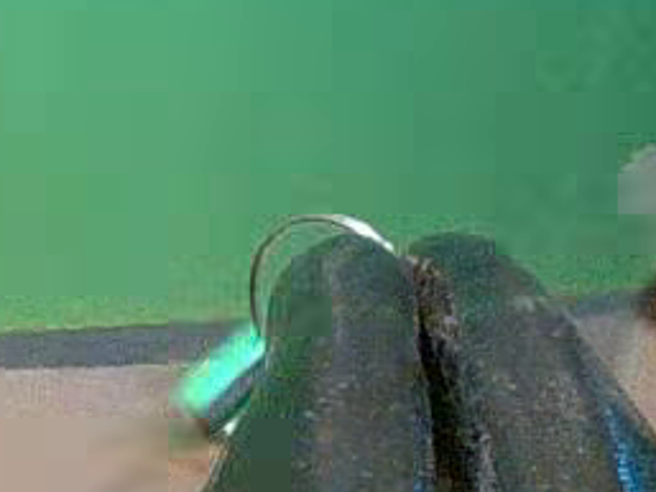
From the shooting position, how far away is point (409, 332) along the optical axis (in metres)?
0.078

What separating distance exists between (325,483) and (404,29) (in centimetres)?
45.2

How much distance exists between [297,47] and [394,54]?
5.0cm

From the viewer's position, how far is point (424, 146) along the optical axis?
526 millimetres

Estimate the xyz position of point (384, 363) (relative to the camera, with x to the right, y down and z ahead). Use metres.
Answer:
(0.004, 0.008, 0.072)

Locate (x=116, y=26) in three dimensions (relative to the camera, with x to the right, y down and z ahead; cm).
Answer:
(-9.3, -9.7, 45.2)

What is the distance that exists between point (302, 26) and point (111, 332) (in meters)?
0.178

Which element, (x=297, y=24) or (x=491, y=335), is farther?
(x=297, y=24)

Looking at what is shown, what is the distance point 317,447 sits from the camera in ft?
0.211

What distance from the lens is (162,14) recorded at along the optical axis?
0.456 meters

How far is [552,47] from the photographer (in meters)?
0.527

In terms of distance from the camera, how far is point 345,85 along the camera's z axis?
1.636 feet

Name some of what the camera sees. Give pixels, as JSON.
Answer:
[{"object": "metal ring", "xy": [312, 240]}, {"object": "green tag", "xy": [225, 373]}]

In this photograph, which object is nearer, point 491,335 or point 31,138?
point 491,335

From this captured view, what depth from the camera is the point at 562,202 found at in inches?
22.38

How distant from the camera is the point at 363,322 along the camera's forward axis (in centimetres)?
7.6
